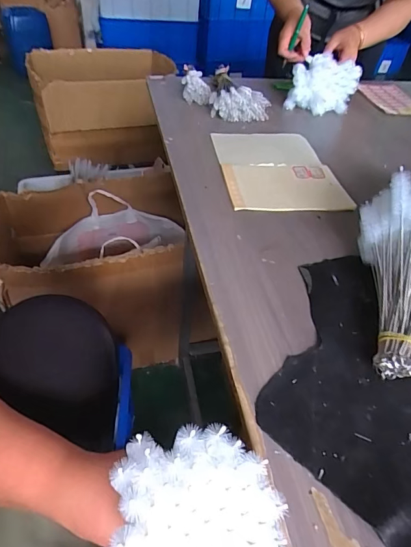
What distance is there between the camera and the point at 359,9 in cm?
108.2

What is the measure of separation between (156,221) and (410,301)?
76.5 cm

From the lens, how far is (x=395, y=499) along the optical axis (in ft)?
0.898

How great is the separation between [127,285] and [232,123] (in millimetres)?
405

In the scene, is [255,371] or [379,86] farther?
[379,86]

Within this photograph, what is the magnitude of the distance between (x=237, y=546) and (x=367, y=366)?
204 mm

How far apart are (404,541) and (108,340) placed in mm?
308

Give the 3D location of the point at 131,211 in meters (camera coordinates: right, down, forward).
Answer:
(-0.200, -0.167, 1.013)

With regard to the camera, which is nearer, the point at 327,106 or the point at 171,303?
the point at 327,106

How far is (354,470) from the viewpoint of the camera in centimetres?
28.8

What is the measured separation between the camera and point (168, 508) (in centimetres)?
22.2

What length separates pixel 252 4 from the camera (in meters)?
2.318

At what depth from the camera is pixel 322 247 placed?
1.590ft

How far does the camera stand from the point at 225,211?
529mm

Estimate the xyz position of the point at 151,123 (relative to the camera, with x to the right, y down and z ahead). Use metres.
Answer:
(-0.252, -0.699, 1.747)

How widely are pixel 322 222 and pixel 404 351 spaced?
24.0cm

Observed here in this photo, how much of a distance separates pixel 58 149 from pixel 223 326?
1.676 meters

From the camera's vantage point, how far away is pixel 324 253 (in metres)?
0.478

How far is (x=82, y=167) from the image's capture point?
4.161ft

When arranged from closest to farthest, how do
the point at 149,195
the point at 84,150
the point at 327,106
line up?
the point at 327,106
the point at 149,195
the point at 84,150

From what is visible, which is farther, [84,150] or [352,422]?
[84,150]

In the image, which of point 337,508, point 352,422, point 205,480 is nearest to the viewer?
point 205,480

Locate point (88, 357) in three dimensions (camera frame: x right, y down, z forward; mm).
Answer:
(-124, 89, 398)
